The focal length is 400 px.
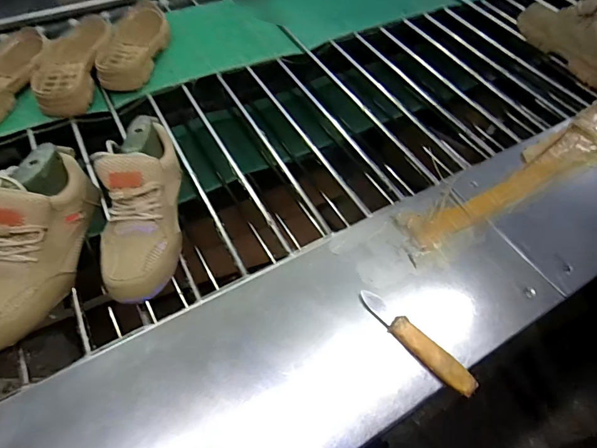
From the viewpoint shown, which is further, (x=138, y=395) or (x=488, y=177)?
(x=488, y=177)

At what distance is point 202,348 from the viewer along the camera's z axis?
46.1 centimetres

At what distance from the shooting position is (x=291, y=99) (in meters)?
1.24

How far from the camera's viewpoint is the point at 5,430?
0.41 metres

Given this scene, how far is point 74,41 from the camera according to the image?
0.84 meters

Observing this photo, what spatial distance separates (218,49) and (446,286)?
0.71 meters

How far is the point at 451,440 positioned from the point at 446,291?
728 mm

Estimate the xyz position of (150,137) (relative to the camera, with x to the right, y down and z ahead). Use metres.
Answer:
(-0.210, -0.123, 0.585)

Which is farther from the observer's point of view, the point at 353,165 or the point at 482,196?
the point at 353,165

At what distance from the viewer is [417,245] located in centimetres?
53.9

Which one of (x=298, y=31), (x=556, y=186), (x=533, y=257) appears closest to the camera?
(x=533, y=257)

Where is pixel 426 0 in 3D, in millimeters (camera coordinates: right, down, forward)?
(335, -580, 1019)

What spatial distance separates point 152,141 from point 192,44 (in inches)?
16.32

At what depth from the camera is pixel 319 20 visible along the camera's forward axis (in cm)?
100.2

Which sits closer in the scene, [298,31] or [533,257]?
[533,257]

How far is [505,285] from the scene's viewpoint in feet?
1.64

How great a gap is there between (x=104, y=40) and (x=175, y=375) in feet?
2.37

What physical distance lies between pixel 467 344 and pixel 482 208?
0.720 feet

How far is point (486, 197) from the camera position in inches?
23.20

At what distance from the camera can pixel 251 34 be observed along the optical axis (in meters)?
0.94

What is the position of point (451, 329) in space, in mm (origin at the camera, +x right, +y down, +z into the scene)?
(186, 127, 462)

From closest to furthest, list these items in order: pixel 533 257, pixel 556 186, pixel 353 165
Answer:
pixel 533 257, pixel 556 186, pixel 353 165

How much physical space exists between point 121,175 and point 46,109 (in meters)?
0.36
